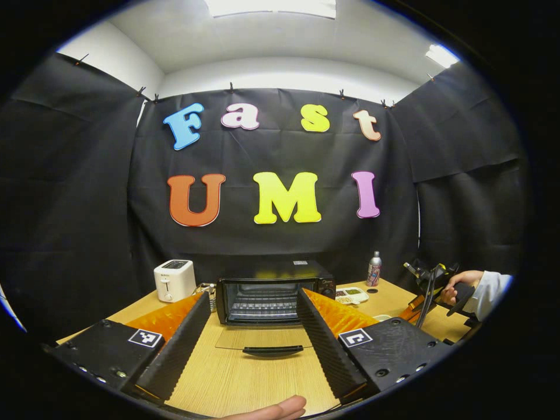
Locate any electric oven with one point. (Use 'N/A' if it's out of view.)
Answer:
(x=274, y=298)
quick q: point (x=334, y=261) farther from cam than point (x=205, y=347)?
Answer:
yes
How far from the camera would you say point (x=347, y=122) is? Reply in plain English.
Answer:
About 998 mm from the camera.
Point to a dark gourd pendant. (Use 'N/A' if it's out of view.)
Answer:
N/A
